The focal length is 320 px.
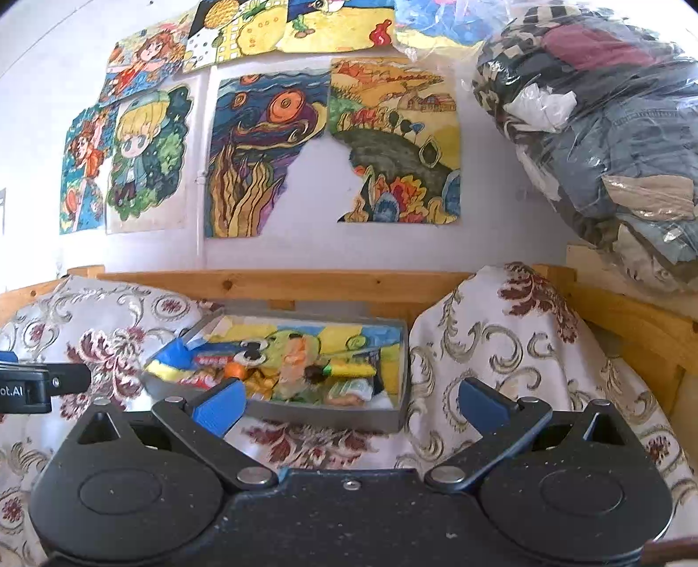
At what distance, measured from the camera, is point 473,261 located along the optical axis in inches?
25.03

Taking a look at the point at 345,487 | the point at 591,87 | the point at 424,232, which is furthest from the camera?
the point at 424,232

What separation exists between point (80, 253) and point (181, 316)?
51.4 centimetres

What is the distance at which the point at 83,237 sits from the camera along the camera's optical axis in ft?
2.280

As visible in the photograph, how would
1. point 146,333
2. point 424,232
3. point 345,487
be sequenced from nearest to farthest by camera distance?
1. point 345,487
2. point 146,333
3. point 424,232

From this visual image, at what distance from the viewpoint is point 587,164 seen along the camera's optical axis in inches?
12.07

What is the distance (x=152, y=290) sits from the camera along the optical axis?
1.770 feet

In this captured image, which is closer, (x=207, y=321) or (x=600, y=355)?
(x=600, y=355)

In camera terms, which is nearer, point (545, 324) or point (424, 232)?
point (545, 324)

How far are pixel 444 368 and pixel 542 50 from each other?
0.444m

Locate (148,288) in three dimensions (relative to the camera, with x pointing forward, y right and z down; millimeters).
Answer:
(543, -379, 5)

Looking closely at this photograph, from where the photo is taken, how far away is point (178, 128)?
639 millimetres

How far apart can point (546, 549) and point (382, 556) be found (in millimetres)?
25

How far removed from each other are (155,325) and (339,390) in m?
0.337

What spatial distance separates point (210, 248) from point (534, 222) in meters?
0.695

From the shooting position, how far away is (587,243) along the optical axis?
508 millimetres

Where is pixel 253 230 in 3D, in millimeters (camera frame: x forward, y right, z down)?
(661, -199, -110)

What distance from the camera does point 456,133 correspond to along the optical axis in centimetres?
60.1

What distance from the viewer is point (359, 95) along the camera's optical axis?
60.5cm

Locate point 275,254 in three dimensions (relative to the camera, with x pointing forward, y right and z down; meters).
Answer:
(0.665, -0.149, -0.060)

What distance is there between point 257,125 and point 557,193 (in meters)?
0.585

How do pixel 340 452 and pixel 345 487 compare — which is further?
pixel 340 452

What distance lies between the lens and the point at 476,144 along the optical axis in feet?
1.969
